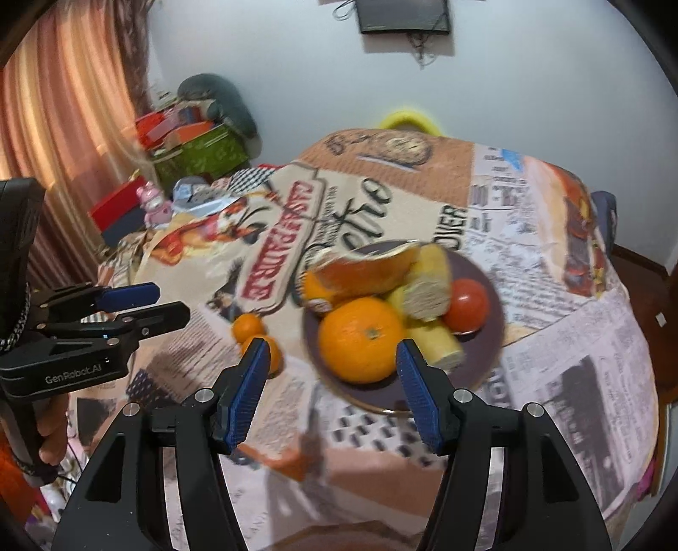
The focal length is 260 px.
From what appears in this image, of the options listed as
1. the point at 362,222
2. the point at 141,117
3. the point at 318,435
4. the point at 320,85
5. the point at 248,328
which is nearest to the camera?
the point at 318,435

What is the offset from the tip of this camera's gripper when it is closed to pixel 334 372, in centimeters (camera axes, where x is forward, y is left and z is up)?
(6.1, -0.1, -3.3)

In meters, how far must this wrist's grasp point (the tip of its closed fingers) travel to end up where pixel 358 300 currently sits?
0.070

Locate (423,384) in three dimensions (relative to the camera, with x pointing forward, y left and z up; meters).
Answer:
(0.084, -0.033, -0.037)

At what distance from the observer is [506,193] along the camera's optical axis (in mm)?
364

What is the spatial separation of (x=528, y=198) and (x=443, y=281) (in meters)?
0.325

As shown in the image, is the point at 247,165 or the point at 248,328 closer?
the point at 248,328

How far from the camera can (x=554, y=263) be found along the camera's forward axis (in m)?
0.261

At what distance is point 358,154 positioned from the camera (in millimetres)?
461

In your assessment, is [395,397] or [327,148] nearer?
[395,397]

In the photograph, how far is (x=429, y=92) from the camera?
90.4 cm

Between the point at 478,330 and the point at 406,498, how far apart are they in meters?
0.157

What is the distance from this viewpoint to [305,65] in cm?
98.8

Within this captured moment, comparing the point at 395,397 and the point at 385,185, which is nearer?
the point at 395,397

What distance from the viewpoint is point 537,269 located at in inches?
10.65

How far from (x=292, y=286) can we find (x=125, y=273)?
510 mm

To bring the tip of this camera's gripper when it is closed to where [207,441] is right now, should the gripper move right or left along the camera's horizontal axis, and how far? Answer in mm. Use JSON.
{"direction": "left", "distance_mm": 33}

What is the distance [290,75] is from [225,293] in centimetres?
133.6

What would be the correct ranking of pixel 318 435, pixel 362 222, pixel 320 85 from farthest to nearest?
1. pixel 320 85
2. pixel 362 222
3. pixel 318 435

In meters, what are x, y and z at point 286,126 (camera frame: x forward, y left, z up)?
(1.300, 0.257, 0.880)

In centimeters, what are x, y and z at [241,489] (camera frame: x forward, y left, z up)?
(14.4, 6.9, -15.9)

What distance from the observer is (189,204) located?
2.007ft

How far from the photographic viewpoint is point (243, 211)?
0.372 meters

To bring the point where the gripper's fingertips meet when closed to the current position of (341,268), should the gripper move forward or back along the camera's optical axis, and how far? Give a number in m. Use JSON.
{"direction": "forward", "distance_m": 0.040}

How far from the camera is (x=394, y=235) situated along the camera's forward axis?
1.168ft

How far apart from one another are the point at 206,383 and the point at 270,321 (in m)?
0.093

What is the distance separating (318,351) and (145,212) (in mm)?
954
